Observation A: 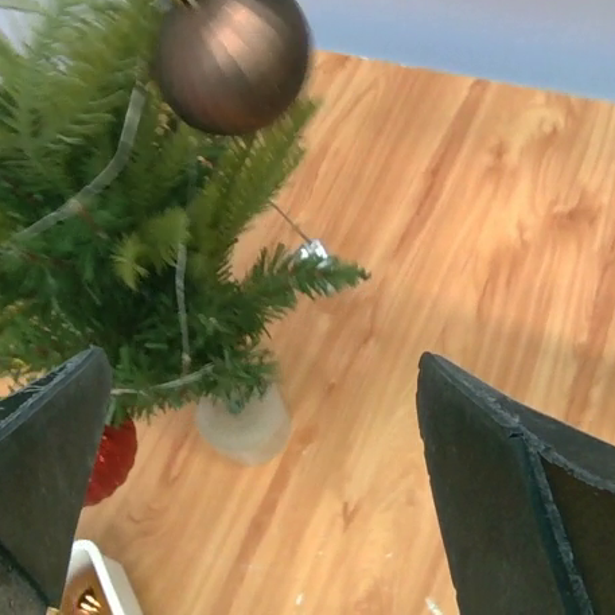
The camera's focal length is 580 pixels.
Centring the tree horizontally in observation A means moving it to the right.
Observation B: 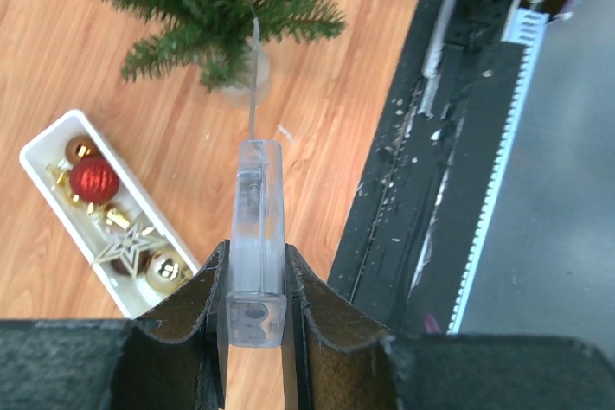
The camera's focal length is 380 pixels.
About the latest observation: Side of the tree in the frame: left.
